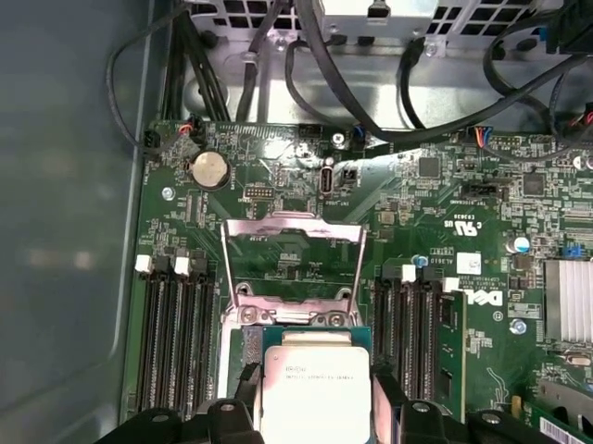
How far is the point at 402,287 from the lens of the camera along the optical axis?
0.192 metres

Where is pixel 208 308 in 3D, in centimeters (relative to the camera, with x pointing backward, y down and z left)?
(-20.0, 4.4, 4.7)

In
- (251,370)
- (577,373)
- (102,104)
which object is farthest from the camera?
(577,373)

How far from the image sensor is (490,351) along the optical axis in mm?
195

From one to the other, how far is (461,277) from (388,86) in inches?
4.83

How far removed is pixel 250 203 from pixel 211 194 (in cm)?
2.3

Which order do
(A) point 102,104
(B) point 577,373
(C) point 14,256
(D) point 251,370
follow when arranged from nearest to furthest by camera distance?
(C) point 14,256 < (D) point 251,370 < (A) point 102,104 < (B) point 577,373

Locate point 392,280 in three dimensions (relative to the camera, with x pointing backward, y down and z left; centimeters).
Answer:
(-19.1, 2.8, -5.1)

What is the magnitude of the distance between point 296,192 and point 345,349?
0.092m

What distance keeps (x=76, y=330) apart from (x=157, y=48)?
169 millimetres

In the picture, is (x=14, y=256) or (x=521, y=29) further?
(x=521, y=29)

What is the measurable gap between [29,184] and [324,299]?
0.140 m

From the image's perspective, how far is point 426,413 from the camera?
10.3cm

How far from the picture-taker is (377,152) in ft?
0.687

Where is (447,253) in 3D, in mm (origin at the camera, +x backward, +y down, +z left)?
(-202, 15, -84)

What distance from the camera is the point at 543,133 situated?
0.219m

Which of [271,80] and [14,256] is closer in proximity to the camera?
[14,256]

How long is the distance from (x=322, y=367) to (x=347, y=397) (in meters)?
0.015

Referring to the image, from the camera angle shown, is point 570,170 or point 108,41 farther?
point 570,170

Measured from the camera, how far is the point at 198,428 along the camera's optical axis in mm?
102

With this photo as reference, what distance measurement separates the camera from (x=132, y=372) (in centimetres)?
19.8

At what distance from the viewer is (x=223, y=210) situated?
0.683 feet

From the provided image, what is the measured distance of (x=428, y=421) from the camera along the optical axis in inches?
3.89
